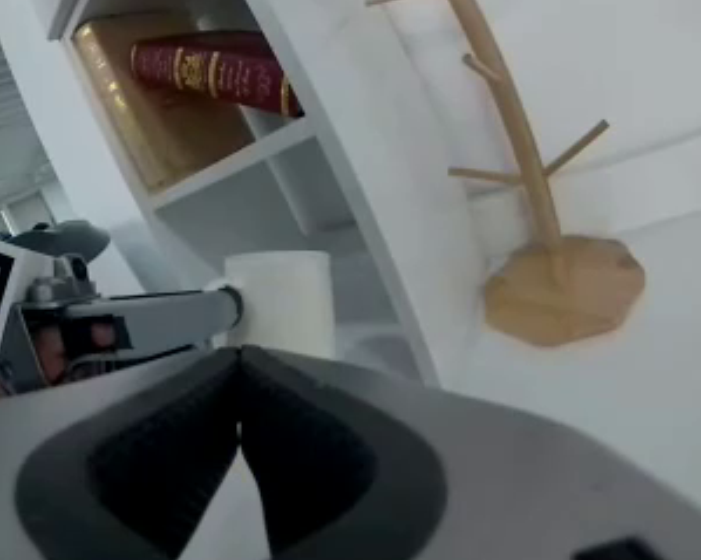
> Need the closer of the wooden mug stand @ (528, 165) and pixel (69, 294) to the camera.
Pixel (69, 294)
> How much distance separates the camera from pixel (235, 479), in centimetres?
31.4 centimetres
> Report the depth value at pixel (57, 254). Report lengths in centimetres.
56.7 centimetres
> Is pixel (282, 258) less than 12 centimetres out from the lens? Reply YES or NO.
NO
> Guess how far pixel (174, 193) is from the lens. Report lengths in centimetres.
32.8 centimetres
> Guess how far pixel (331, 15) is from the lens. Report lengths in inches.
9.2 inches
